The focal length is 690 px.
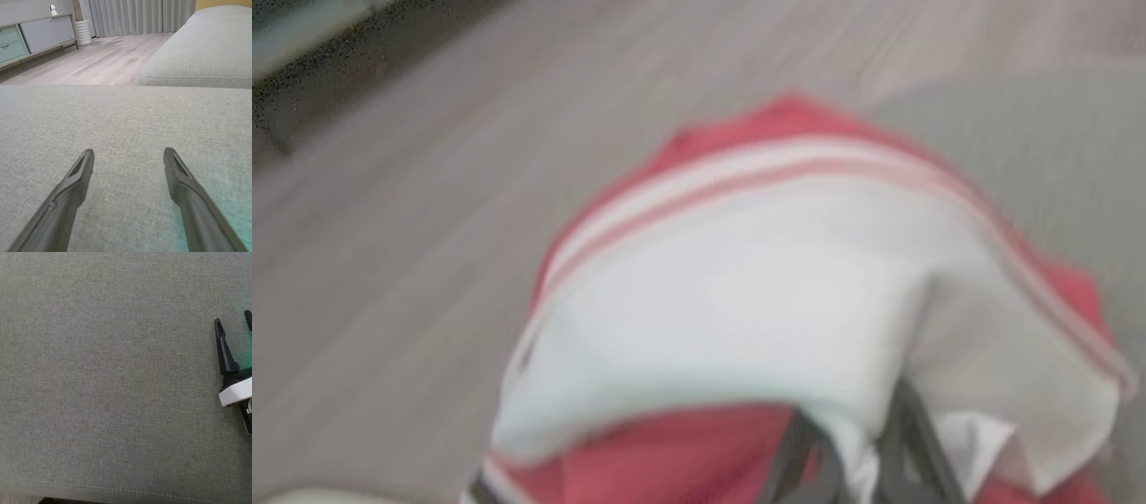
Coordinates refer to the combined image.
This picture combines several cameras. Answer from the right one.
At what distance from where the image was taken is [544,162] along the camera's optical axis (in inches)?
46.69

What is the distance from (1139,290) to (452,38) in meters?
1.82

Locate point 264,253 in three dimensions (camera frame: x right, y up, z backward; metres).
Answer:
(-0.654, -0.010, -1.215)

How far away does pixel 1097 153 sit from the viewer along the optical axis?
221 millimetres

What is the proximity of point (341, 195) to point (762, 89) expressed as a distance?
0.72 metres

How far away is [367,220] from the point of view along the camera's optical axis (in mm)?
1202

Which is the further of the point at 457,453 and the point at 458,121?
the point at 458,121

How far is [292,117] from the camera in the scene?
166.6cm

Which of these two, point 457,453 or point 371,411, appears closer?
point 457,453

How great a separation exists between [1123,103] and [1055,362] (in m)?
0.17

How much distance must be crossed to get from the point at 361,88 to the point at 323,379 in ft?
3.12

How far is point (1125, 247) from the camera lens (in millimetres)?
181

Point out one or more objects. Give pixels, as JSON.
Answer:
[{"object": "garment", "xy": [744, 300]}]

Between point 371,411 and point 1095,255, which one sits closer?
point 1095,255

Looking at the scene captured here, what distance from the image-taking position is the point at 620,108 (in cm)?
126.7

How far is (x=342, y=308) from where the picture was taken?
102.6 cm

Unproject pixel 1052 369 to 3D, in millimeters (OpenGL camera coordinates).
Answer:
(65, -21, -116)

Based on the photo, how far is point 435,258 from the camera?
1.05 m
